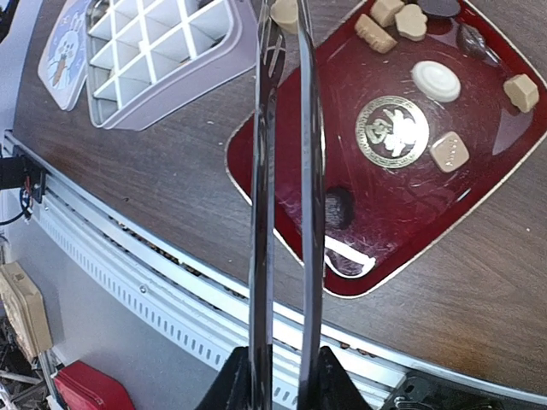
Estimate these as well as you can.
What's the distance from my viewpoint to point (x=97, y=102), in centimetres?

25.4

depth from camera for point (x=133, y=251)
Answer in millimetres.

325

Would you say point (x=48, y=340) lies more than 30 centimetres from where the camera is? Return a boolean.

True

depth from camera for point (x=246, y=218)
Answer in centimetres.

26.1

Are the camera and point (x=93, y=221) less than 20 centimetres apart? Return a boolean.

False

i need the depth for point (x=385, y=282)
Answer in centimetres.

22.2

